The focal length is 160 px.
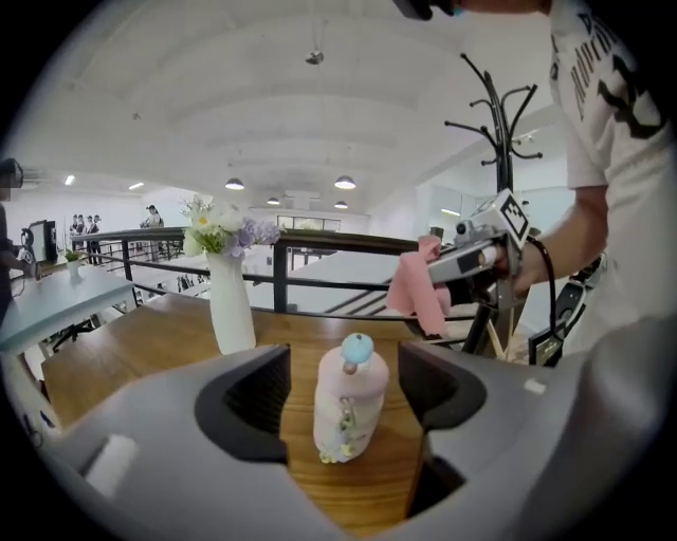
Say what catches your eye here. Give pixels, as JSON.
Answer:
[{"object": "blue knob cap", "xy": [358, 348]}, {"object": "brown wooden table", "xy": [158, 339]}, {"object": "black coat stand", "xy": [498, 117]}]

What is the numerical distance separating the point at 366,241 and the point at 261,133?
414.7 centimetres

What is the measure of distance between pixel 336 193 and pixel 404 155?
3545mm

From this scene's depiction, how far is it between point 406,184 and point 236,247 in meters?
3.351

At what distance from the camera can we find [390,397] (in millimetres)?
241

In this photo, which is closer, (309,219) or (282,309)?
(282,309)

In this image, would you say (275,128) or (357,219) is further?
(357,219)

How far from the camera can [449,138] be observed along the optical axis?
1.404 m

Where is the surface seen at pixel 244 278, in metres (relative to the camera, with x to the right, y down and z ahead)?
(-0.475, 0.039, 0.715)

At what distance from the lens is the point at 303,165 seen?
4.124 metres

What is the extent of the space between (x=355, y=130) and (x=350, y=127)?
14.6 cm

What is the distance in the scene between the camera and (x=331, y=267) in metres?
2.118

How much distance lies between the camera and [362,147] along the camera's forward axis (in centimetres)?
327.9

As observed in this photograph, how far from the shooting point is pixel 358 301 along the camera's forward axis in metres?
2.326

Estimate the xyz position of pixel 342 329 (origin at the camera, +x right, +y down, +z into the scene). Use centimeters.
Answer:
(0.2, 18.0, 47.0)

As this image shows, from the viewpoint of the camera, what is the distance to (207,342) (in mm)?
312

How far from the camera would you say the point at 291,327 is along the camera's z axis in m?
0.453

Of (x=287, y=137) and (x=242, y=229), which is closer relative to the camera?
(x=242, y=229)
